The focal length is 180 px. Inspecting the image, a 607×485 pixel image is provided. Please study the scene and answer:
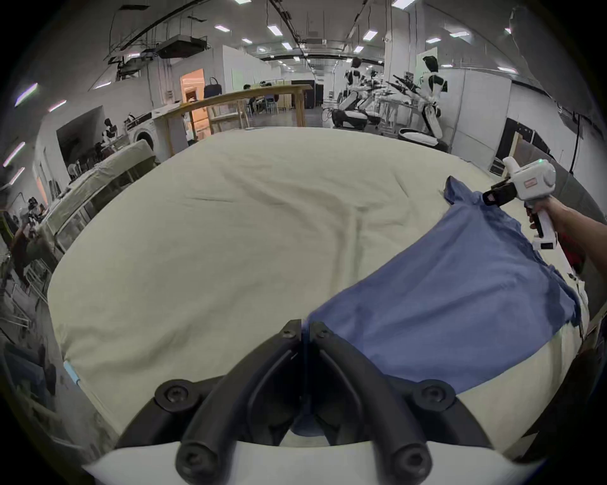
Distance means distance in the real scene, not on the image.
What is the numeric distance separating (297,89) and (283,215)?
1.599 metres

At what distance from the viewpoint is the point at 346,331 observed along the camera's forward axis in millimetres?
148

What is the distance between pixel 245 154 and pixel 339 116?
3301 mm

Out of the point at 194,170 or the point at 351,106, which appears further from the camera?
the point at 351,106

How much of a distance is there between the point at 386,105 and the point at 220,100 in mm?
3666

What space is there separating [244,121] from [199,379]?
10.761 feet

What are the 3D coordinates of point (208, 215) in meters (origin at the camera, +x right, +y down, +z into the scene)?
(-0.162, -0.048, 0.278)

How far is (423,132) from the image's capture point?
1868mm

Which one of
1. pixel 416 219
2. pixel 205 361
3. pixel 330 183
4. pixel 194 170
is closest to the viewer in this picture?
pixel 205 361

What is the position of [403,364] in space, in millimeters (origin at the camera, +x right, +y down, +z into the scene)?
(92, 113, 125)

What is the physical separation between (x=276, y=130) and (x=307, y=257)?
2.776 ft

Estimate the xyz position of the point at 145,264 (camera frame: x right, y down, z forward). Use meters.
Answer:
(-0.246, 0.033, 0.207)

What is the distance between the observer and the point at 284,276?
0.192m

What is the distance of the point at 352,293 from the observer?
6.84 inches

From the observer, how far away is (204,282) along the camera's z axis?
18.6 cm

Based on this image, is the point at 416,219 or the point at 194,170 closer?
the point at 416,219

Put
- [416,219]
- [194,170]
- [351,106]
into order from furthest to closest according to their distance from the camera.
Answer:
[351,106], [194,170], [416,219]

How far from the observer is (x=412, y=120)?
307.5cm

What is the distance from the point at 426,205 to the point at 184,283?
0.420m

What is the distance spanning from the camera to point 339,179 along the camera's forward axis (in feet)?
1.171

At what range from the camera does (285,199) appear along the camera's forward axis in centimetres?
30.0

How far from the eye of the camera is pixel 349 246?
0.220 metres
